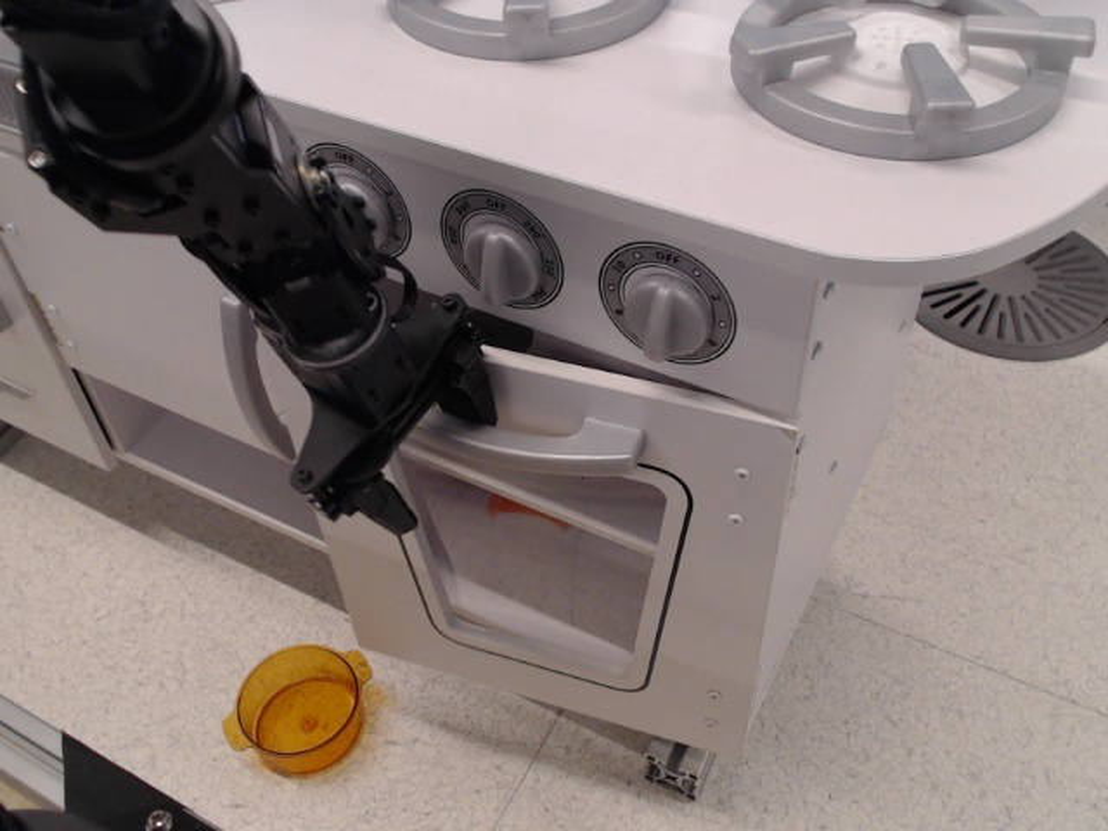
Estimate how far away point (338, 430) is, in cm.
42.5
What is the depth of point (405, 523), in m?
0.46
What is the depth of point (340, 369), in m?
0.39
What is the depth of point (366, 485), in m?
0.43
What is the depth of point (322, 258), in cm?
36.6
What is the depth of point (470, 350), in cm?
45.1
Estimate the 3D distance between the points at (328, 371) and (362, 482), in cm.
6.0
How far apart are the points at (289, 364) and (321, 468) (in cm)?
4.5
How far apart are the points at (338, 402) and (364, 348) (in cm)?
5.0
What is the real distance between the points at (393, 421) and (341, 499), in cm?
3.9
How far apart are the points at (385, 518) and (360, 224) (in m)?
0.13
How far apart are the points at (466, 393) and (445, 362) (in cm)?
1.7
